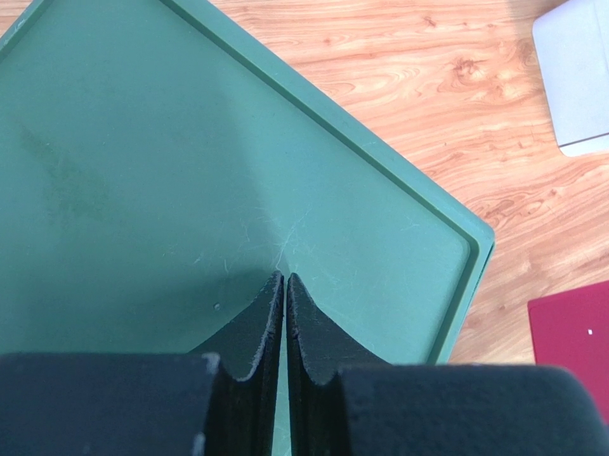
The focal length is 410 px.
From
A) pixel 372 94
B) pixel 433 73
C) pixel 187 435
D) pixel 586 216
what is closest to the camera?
pixel 187 435

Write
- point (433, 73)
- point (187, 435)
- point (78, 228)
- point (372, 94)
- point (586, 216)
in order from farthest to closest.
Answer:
1. point (586, 216)
2. point (433, 73)
3. point (372, 94)
4. point (78, 228)
5. point (187, 435)

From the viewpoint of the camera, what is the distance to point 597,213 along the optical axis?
600mm

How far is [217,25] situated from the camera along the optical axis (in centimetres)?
14.7

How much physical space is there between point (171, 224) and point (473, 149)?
0.455 metres

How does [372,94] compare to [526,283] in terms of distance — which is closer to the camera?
[372,94]

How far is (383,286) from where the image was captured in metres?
0.168

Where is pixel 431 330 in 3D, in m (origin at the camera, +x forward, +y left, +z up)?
(0.174, -0.053, -0.043)

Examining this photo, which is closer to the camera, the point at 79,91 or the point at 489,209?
the point at 79,91

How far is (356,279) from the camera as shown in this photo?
0.162 metres

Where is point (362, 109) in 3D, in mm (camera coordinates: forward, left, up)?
(441, -61, 126)

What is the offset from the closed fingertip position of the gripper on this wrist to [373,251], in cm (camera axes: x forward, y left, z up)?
(1.9, -3.5, 1.1)

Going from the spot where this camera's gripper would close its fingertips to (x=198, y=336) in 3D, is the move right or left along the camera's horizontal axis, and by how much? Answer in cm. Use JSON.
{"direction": "left", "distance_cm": 2.7}

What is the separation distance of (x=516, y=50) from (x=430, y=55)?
0.151 m

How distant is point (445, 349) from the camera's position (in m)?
0.171

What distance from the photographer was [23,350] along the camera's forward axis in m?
0.115

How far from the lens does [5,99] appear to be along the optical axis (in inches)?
4.71

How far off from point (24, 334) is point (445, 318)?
0.156 metres

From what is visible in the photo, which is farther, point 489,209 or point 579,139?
point 579,139

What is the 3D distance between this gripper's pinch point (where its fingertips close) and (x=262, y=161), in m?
0.046

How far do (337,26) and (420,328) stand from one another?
0.367 metres

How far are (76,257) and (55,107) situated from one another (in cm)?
4.8

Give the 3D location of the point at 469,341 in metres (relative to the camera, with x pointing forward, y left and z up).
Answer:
(0.478, -0.189, -0.130)

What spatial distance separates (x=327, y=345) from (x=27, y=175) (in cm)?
10.4

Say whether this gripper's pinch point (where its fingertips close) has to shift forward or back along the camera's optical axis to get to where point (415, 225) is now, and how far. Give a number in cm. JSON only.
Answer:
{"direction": "forward", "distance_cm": 2.9}

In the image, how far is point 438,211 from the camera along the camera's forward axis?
0.594 feet

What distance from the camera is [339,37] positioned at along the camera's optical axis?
17.17 inches
